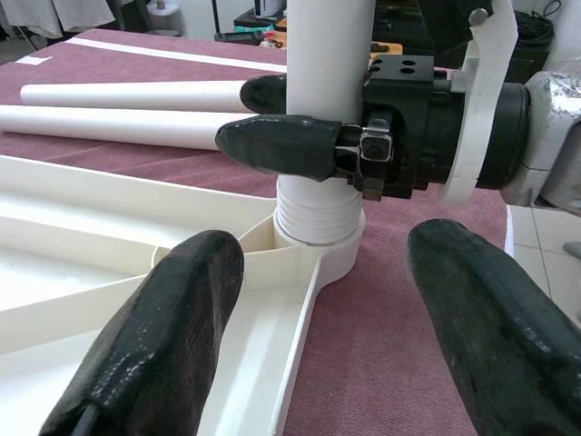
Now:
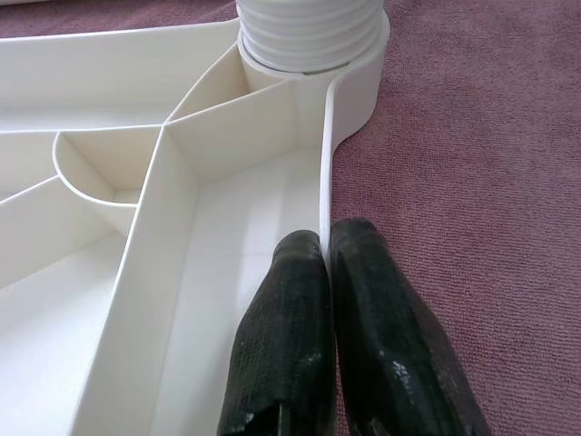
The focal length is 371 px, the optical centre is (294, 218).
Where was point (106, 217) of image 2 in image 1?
hidden
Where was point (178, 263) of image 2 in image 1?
hidden
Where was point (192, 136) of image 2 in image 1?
hidden
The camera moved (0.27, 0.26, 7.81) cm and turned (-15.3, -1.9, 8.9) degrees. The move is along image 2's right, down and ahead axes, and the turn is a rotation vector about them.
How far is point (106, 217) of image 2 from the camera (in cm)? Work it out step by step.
In image 1: hidden, so can't triangulate
Depth ≈ 14.8 cm
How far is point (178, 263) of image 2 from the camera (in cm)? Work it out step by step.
In image 1: hidden, so can't triangulate
Depth ≈ 14.4 cm
